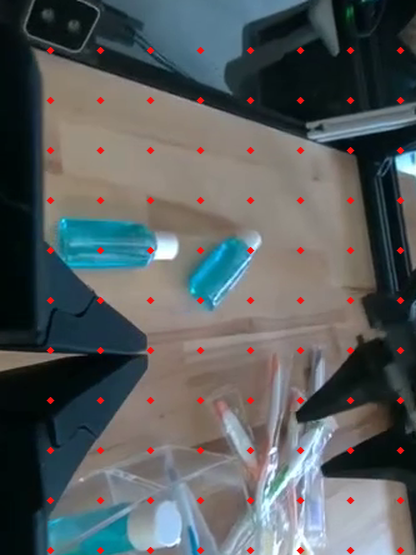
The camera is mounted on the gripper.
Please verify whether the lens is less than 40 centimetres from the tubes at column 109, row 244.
yes
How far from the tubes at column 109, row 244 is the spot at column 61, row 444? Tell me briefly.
Best guess: 24.4 centimetres.
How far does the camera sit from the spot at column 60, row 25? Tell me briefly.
The camera is 29.0 centimetres from the spot at column 60, row 25.
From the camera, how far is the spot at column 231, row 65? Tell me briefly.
Its depth is about 112.0 centimetres.
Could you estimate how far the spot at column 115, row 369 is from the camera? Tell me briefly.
Approximately 8.2 centimetres.
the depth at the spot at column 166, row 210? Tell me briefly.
It's 35.2 centimetres away.
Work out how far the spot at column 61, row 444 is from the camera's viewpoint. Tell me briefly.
It's 5.9 centimetres away.
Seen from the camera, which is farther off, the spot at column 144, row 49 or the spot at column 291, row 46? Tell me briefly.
The spot at column 291, row 46 is farther.
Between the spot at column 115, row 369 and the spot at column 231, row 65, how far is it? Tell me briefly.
About 118.8 centimetres, straight-line.
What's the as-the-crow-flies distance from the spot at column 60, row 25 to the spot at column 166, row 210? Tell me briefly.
14.6 centimetres
